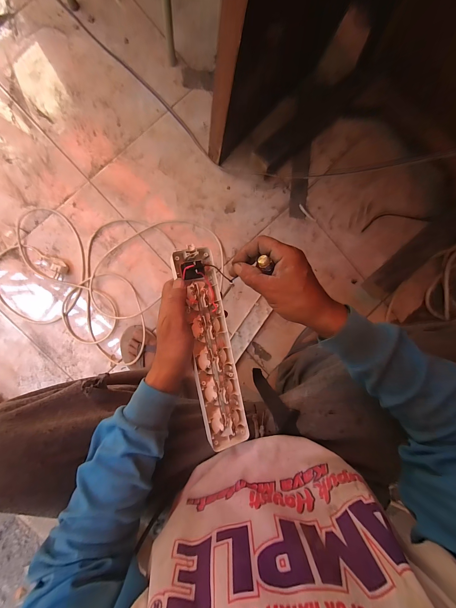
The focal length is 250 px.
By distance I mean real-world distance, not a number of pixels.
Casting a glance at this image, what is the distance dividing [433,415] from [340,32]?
0.998m

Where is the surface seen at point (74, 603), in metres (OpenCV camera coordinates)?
(-0.137, 0.267, 0.206)

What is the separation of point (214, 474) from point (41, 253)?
670 millimetres

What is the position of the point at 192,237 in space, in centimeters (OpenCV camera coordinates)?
(-9.9, -18.3, 69.4)

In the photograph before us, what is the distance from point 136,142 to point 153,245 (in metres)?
0.271

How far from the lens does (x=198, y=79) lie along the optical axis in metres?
0.696

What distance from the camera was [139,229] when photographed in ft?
2.219

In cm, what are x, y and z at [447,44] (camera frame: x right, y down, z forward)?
(47.6, -56.1, 58.1)

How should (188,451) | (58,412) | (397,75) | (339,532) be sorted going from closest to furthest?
(339,532) → (58,412) → (188,451) → (397,75)

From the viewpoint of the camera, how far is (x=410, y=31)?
1.974 feet

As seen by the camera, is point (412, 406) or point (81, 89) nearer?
point (412, 406)

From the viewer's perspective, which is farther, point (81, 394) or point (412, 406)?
point (81, 394)

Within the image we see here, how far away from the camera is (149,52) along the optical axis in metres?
0.686

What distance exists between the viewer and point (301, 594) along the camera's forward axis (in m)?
0.184

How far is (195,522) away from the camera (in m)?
0.271

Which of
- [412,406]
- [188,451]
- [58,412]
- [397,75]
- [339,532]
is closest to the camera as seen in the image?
[339,532]

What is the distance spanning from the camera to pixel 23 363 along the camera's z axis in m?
0.648

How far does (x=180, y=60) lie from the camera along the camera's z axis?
2.278 ft

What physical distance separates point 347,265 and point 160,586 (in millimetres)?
776

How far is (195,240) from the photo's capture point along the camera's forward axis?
69.7cm

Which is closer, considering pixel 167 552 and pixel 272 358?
pixel 167 552

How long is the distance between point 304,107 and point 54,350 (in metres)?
0.921

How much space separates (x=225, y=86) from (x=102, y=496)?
634 mm
